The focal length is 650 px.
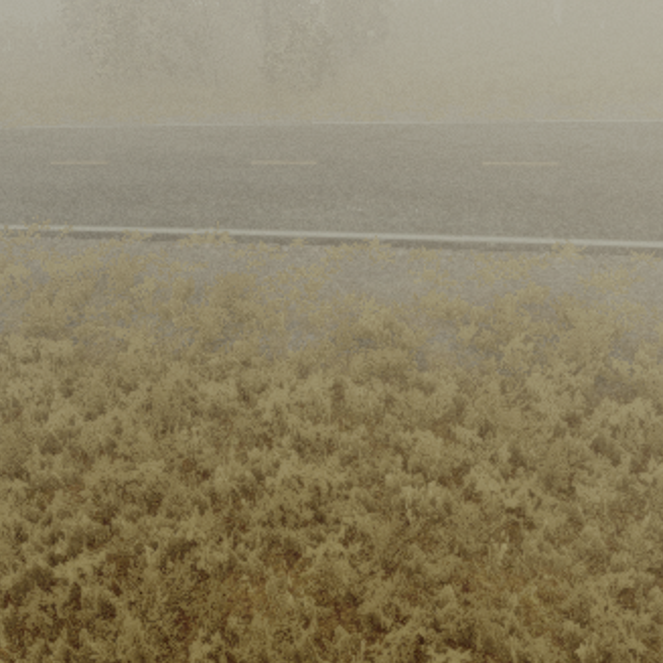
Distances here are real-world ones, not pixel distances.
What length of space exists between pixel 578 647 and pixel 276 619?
9.44 ft

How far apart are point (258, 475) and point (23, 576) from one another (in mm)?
2779

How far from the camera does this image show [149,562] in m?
7.41

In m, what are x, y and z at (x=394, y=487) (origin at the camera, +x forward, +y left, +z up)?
(8.11, -0.74, -1.78)

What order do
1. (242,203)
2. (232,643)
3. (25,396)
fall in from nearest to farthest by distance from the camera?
1. (232,643)
2. (25,396)
3. (242,203)

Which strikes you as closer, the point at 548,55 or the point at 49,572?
the point at 49,572

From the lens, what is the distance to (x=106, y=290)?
12.1 m

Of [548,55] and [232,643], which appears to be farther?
[548,55]

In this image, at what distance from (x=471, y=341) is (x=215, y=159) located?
9644 mm

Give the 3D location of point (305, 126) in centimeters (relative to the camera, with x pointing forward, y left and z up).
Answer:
(1889, 80, 624)

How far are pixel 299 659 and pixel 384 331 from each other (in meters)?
4.83

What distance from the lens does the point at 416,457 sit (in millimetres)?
8173

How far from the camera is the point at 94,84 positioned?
24.1 metres

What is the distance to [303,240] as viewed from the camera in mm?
13152

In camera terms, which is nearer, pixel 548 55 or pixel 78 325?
pixel 78 325

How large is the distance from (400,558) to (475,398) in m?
2.38

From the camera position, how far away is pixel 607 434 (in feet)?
28.4

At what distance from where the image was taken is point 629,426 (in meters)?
8.48

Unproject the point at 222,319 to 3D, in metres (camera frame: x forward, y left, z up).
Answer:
(10.72, 1.80, 0.26)

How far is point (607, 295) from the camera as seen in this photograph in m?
11.1

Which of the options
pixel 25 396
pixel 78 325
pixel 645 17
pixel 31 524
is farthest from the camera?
pixel 645 17

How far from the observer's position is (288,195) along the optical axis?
14.7m
